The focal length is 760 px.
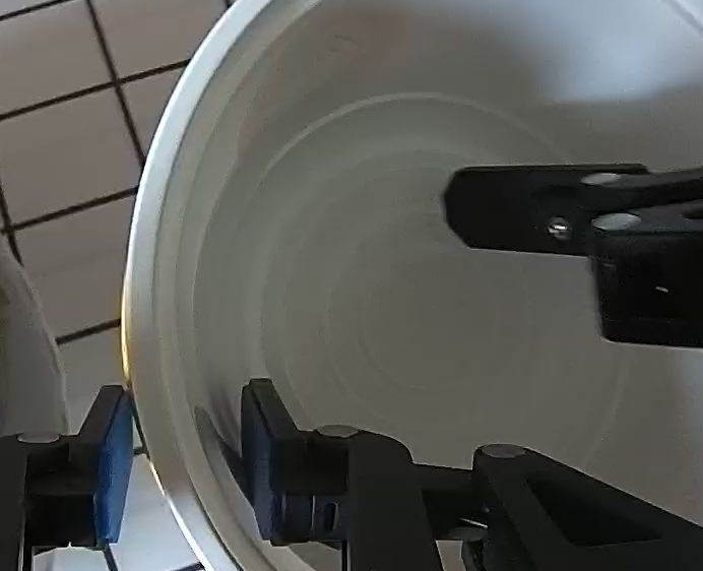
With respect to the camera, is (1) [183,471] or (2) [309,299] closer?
(1) [183,471]

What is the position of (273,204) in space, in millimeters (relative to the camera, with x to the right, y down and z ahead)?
(-16, -17, 158)

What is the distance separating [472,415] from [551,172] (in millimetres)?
64

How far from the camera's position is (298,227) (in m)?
0.163

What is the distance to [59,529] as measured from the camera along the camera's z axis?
95 mm

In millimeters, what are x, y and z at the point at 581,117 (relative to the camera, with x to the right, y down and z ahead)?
(55, -37, 169)

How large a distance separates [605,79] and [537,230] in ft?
0.120

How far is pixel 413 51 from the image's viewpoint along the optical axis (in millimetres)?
151

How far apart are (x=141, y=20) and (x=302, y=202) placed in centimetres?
13.4

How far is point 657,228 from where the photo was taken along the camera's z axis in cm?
11.3

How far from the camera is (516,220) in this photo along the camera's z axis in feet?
0.542

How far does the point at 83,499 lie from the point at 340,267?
0.293 feet

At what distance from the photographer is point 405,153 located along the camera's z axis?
17.2 cm

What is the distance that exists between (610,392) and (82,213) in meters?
0.167

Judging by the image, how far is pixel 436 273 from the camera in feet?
0.602

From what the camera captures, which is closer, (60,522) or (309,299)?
(60,522)

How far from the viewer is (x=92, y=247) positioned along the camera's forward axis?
230 mm

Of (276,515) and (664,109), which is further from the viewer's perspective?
(664,109)

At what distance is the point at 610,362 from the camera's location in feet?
0.616

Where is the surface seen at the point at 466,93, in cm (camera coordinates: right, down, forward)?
(2.7, -4.3, 16.9)

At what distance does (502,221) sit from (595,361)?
49mm
